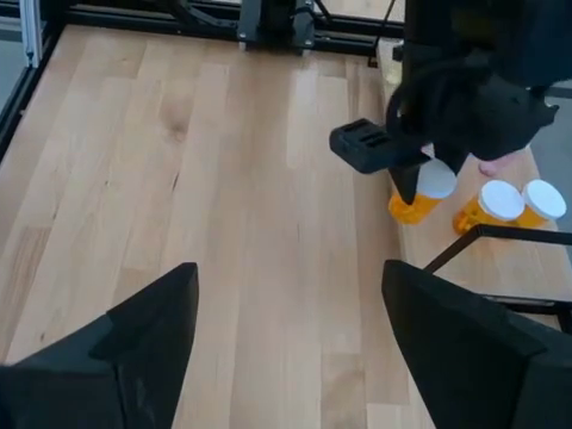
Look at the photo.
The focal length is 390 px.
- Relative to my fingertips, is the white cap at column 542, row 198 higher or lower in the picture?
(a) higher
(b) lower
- a
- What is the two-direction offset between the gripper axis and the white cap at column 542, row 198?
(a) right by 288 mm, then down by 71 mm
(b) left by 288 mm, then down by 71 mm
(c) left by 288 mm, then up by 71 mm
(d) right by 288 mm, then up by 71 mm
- a
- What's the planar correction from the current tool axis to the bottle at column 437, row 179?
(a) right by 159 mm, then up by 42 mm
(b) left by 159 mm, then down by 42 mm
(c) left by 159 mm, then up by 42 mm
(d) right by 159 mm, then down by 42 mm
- d
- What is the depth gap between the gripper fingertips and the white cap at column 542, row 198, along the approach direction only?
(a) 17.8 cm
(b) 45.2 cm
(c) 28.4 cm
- c
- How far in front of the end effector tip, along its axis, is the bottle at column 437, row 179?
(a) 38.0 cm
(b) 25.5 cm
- b
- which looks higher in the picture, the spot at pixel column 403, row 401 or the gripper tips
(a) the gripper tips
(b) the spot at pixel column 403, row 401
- a
